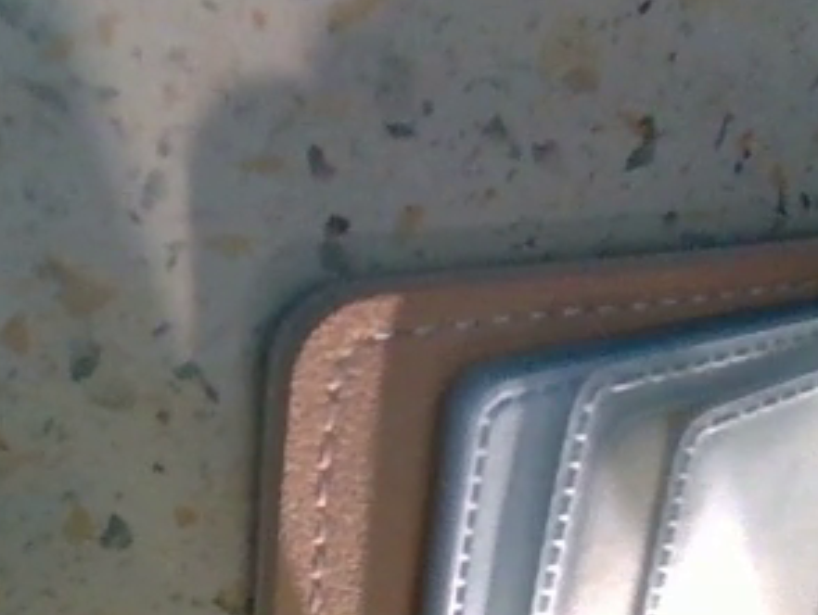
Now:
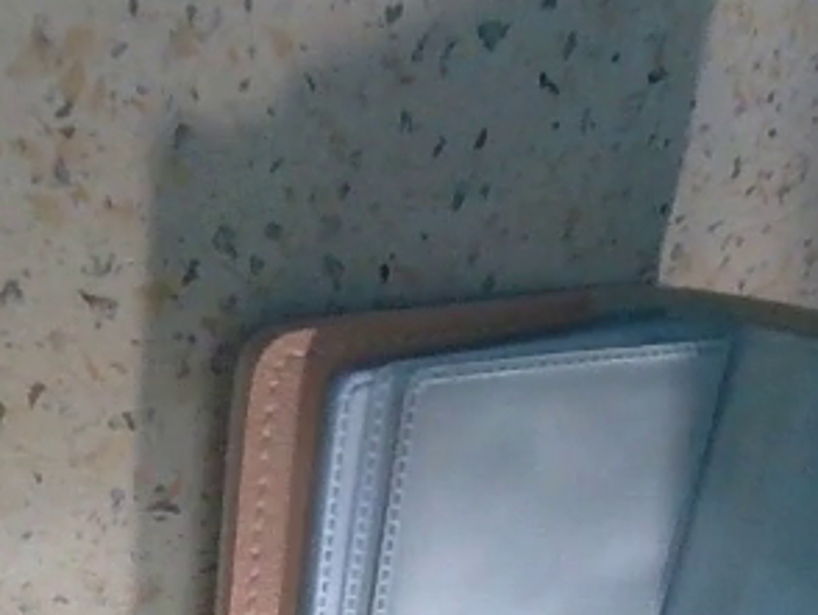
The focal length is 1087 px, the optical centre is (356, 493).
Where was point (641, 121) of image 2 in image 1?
out of view
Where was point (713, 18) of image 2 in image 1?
out of view
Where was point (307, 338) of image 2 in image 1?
moved
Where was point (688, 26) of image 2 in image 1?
out of view
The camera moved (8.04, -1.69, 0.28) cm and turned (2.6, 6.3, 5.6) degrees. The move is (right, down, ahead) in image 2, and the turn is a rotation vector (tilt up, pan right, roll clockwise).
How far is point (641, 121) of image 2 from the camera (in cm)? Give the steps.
Same point in image 1: out of view, so can't triangulate
Depth by eye ≈ 14.6 cm
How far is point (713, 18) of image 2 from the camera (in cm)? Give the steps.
Same point in image 1: out of view, so can't triangulate
Depth by eye ≈ 14.6 cm
